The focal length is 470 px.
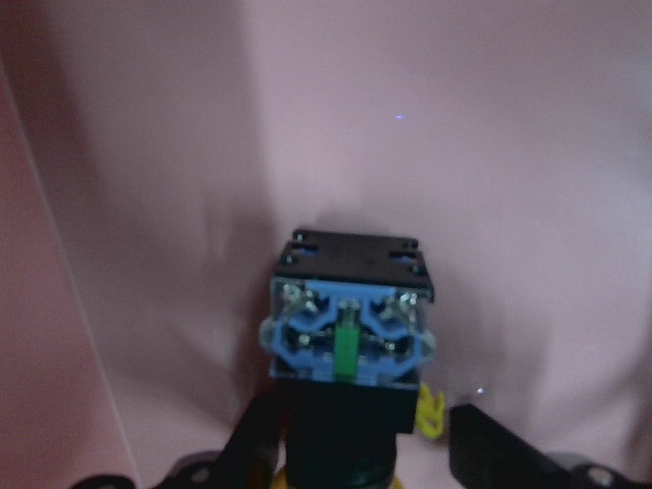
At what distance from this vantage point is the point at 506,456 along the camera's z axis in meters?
0.110

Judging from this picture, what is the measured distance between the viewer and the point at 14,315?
4.63 inches

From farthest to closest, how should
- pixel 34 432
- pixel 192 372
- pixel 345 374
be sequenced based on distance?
1. pixel 192 372
2. pixel 34 432
3. pixel 345 374

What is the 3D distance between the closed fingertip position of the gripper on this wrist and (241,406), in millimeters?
42

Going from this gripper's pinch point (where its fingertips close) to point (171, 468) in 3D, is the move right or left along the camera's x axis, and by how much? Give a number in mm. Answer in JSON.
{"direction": "left", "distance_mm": 65}

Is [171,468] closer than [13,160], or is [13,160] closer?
[13,160]

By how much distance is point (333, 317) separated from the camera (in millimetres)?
98

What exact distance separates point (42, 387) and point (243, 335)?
54 millimetres

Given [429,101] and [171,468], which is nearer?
[429,101]

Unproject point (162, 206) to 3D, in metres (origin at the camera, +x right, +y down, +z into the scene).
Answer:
(-0.043, -0.010, 0.124)

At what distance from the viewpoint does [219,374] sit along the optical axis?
14.4 cm

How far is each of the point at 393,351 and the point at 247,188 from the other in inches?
2.13

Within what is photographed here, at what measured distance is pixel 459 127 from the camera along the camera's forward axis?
0.360 feet

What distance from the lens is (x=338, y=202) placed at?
119 mm

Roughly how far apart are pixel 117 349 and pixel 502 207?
117 millimetres

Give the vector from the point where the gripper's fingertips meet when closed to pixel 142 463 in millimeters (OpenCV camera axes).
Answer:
(-76, 16, 1)

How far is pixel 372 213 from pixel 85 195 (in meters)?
0.075

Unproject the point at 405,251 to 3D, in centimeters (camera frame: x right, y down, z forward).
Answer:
(1.9, 0.1, 11.2)

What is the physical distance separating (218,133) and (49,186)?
4.9 cm

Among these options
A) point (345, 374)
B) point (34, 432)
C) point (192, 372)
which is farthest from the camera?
point (192, 372)

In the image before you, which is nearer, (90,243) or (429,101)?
(429,101)

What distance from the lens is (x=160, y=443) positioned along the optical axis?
0.157 metres

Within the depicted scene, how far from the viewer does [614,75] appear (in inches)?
4.04

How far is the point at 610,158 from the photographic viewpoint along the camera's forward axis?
0.109 metres

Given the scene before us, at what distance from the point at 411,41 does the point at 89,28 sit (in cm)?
7.3

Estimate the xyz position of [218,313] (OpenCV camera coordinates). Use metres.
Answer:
(-0.031, 0.019, 0.135)
